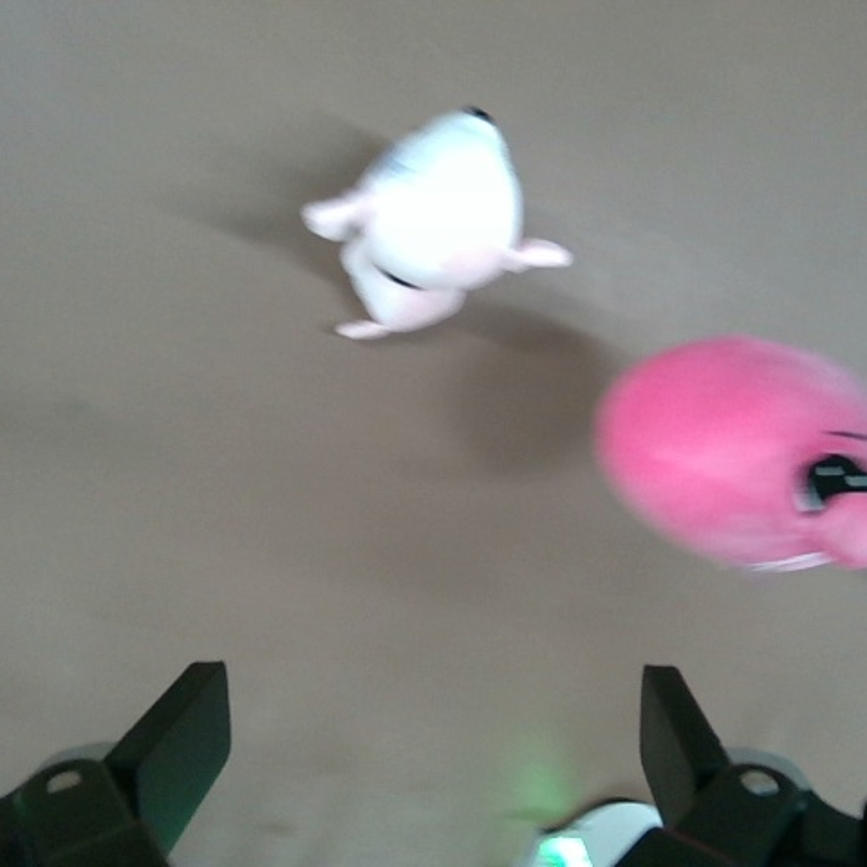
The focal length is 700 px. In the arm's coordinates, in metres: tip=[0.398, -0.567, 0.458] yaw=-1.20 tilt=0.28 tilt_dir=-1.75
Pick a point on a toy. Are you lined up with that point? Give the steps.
Toy: at (427, 224)
Where the gripper would land: (338, 396)
Error right in the picture ~ 0.054 m
Error up in the picture ~ 0.129 m
Picture right, in the arm's axes = (cos(yaw), sin(yaw)) = (cos(-1.20), sin(-1.20)) = (0.362, -0.932)
Picture up, in the arm's axes = (-sin(yaw), cos(yaw)) = (0.932, 0.362)
Move = error right * picture right + error up * picture up = 0.054 * (0.362, -0.932) + 0.129 * (0.932, 0.362) = (0.140, -0.004) m
Goal = tip + move = (0.398, -0.567) + (0.140, -0.004) = (0.538, -0.571) m
Length of the move = sqrt(0.140**2 + (-0.004)**2) = 0.140 m
Lined up (within 0.02 m)? 0.140 >= 0.02, so no
